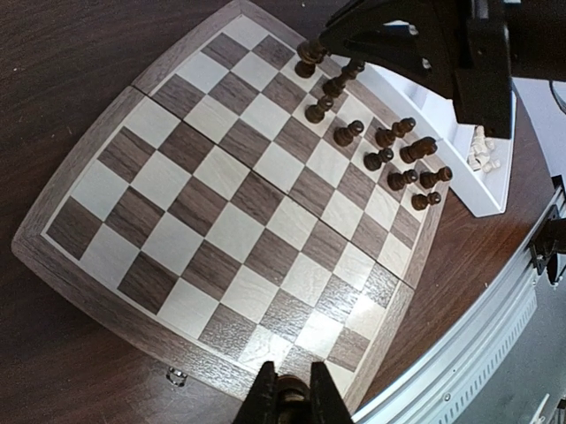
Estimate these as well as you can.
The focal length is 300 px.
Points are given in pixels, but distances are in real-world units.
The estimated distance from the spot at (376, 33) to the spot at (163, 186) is 16.2 centimeters.
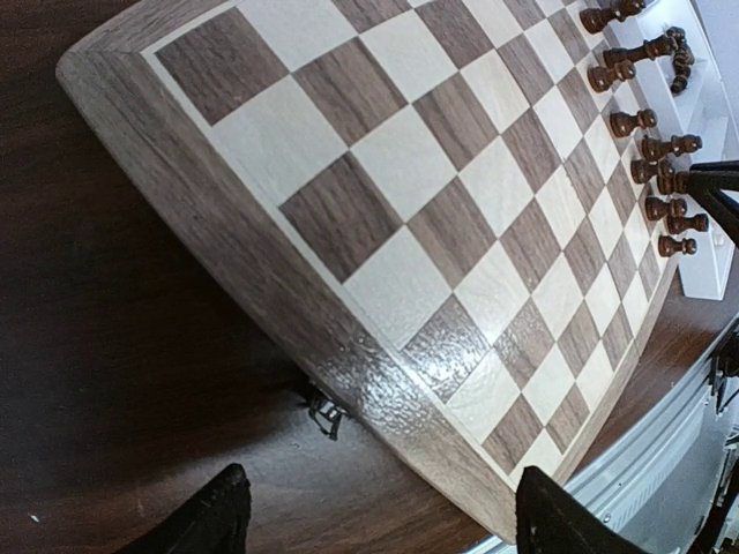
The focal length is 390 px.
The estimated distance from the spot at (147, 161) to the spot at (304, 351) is 7.2 centimeters.
